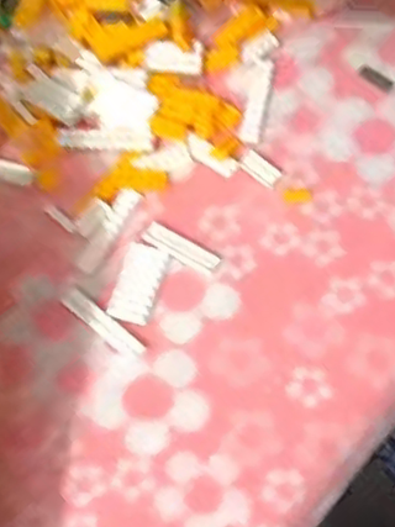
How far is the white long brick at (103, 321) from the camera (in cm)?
29.8
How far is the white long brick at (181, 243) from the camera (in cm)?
30.7
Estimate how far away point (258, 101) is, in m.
0.324
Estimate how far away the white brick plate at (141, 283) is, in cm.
30.2
